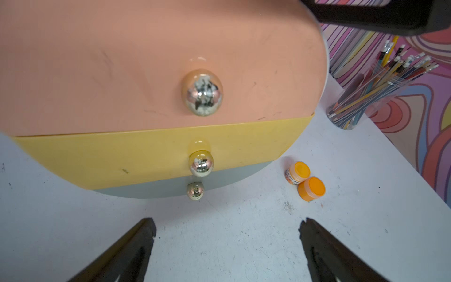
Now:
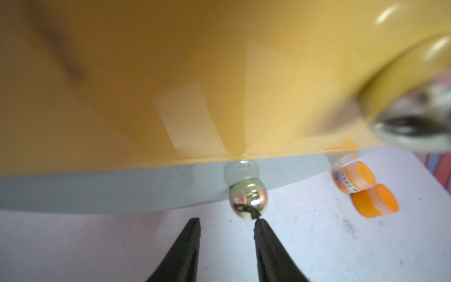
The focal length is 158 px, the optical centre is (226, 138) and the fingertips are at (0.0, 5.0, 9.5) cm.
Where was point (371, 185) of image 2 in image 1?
[304, 177]
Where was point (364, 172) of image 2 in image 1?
[299, 169]
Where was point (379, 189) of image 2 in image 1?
[310, 180]
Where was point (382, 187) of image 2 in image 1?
[314, 178]
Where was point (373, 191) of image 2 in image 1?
[307, 181]
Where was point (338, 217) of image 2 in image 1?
[280, 200]
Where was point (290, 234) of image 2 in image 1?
[238, 209]
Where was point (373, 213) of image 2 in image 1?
[308, 197]
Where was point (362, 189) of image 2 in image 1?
[300, 180]
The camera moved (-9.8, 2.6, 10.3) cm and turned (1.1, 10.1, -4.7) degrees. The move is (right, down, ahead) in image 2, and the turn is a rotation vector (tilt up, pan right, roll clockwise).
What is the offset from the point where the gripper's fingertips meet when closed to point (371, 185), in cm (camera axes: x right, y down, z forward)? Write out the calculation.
In image 1: (304, 177)
Lens distortion: small
Without the rotation = (304, 177) rotated by (-1.1, -10.1, 4.7) degrees = (269, 182)
Shift in x = 269 − 371 = -102 px
Pixels from centre = 269 − 226 = 43 px
Depth = (focal length × move right − pixels from centre × move ahead) / shift = (158 × (-9.8) − 43 × 10.3) / (-102) = (-1548.4 − 442.9) / (-102) = -1991.3 / (-102) = 19.5 cm
Right of the camera ≈ 17.9 cm
Down from the camera ≈ 5.4 cm
Offset = (right, down, depth) − fingertips = (17.9, 5.4, 19.5) − (0.0, 5.0, 9.5) = (17.9, 0.4, 10.0) cm
Would the fingertips close on that exact spot? no
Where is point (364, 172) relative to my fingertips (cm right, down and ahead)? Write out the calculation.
In image 1: (299, 169)
Lens distortion: small
Without the rotation = (299, 169) rotated by (-1.1, -10.1, 4.7) degrees = (265, 175)
Shift in x = 265 − 364 = -99 px
Pixels from centre = 265 − 226 = 39 px
Depth = (focal length × move right − pixels from centre × move ahead) / shift = (158 × (-9.8) − 39 × 10.3) / (-99) = (-1548.4 − 401.7) / (-99) = -1950.1 / (-99) = 19.7 cm
Right of the camera ≈ 17.2 cm
Down from the camera ≈ 4.0 cm
Offset = (right, down, depth) − fingertips = (17.2, 4.0, 19.7) − (0.0, 5.0, 9.5) = (17.2, -1.0, 10.2) cm
Would the fingertips close on that exact spot? no
